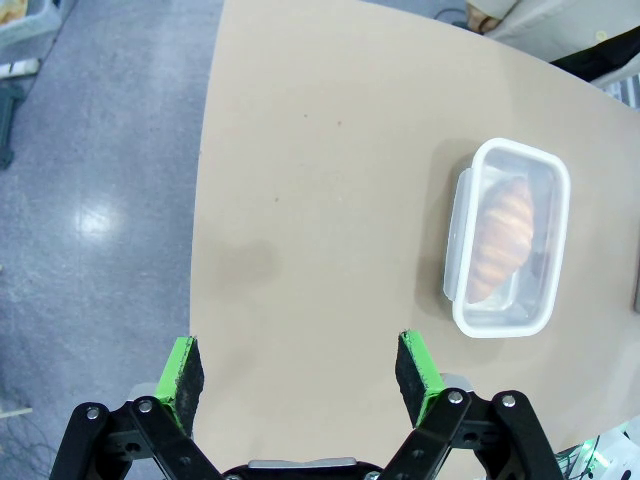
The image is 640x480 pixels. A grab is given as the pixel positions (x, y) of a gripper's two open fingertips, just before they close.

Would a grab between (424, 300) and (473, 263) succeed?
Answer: Yes

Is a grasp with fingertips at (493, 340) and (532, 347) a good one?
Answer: No

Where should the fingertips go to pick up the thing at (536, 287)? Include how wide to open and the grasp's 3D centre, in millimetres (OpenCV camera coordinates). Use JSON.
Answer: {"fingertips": [[432, 236], [476, 247]], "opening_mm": 56, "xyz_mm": [143, -3, 364]}

